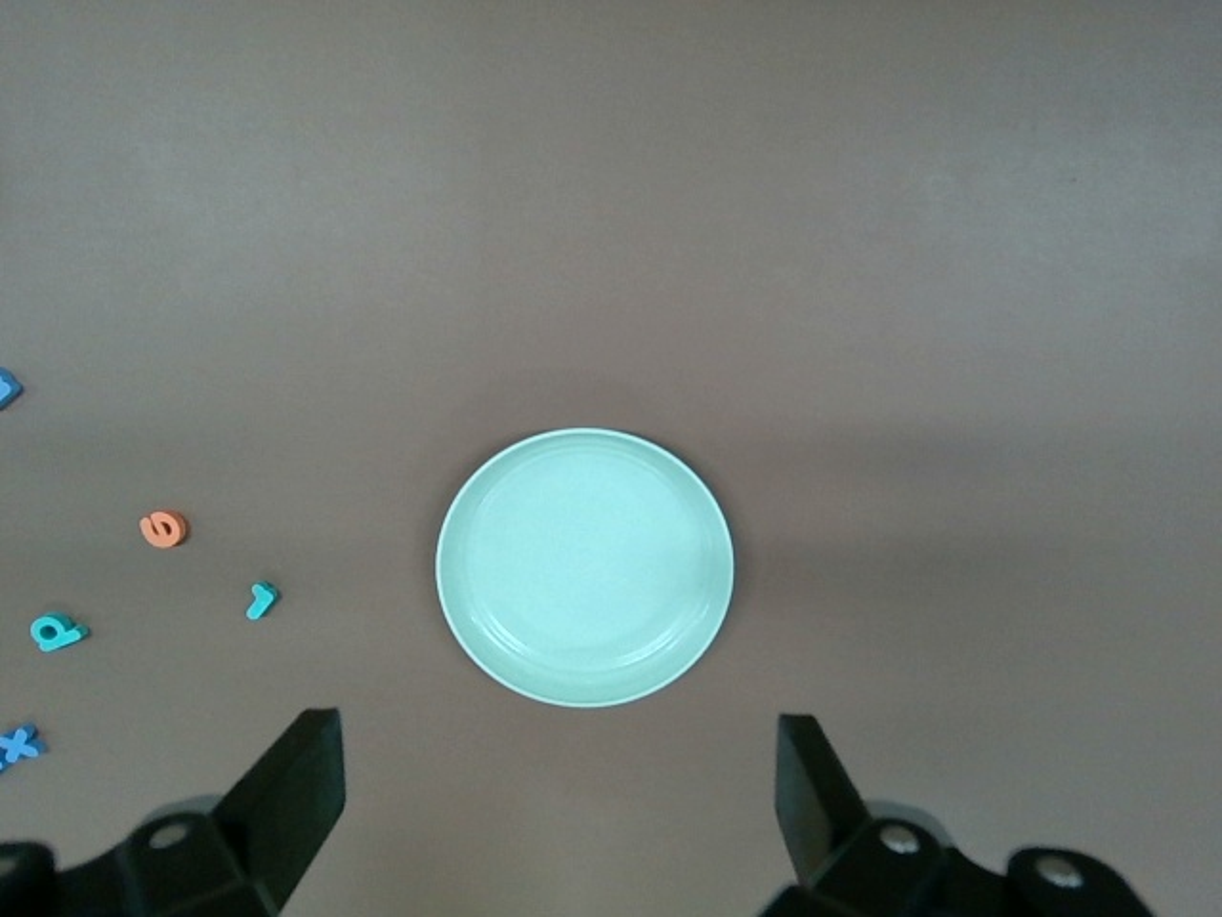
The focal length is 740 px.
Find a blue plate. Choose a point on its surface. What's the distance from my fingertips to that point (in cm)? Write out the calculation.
Where the fingertips would meet: at (567, 730), depth ≈ 16.4 cm
Blue plate: at (587, 553), depth ≈ 51.3 cm
Forward = object depth − fingertip depth = 51.3 − 16.4 = 34.9 cm
Right of the fingertips ≈ -0.9 cm
Down from the fingertips ≈ 0.4 cm
Distance = √(forward² + right² + down²) = √(34.9² + (-0.9)² + 0.4²) = 34.9 cm
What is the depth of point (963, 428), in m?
0.500
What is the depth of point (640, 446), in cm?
48.2
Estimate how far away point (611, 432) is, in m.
0.477
